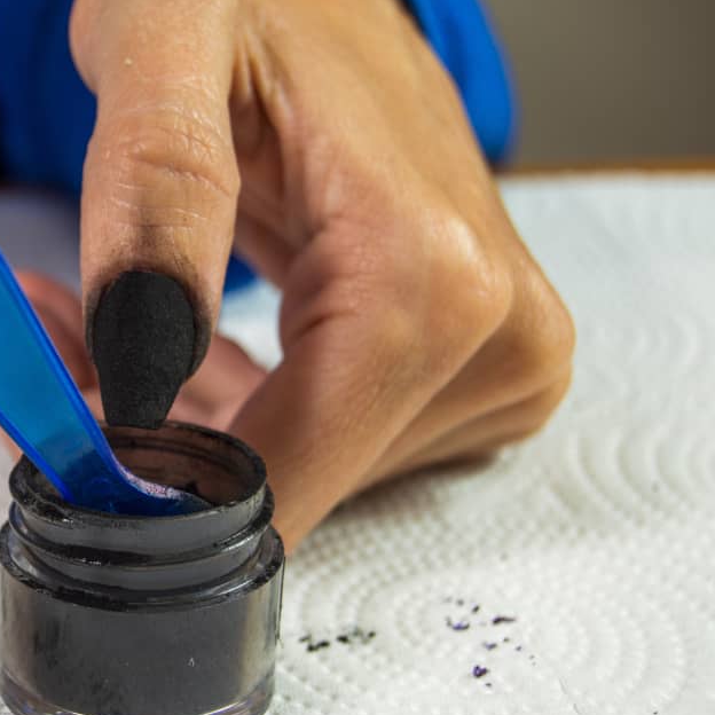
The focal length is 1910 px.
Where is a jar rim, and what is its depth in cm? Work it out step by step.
Location: (150, 528)
Edges: (13, 508), (265, 480)
Size in the image = sqrt((265 - 13)^2 + (508 - 480)^2) = 254 px
Physical size: about 3.0 cm
Distance from the camera = focal length * physical size / size in the image = 1910 * 3.0 / 254 = 22.6 cm
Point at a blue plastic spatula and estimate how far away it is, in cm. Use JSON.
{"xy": [16, 368], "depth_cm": 21.6}
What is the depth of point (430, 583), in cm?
27.2
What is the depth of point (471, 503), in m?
0.299
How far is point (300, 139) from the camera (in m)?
0.272
